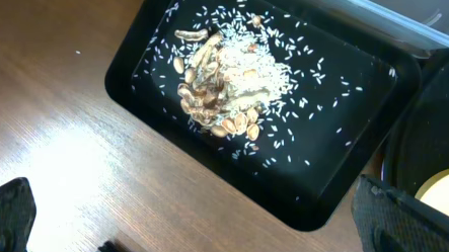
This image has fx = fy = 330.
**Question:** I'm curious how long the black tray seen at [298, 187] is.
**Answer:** 28.3cm

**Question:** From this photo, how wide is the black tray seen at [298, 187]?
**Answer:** 20.0cm

